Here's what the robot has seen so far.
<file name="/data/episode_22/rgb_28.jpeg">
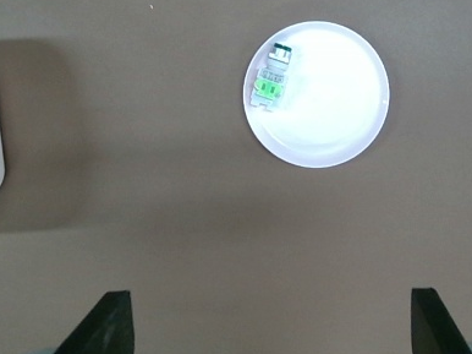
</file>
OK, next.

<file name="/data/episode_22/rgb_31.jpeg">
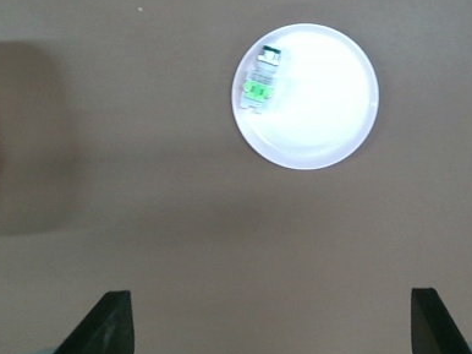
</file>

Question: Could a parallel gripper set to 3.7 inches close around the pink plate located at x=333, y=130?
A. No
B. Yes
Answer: A.

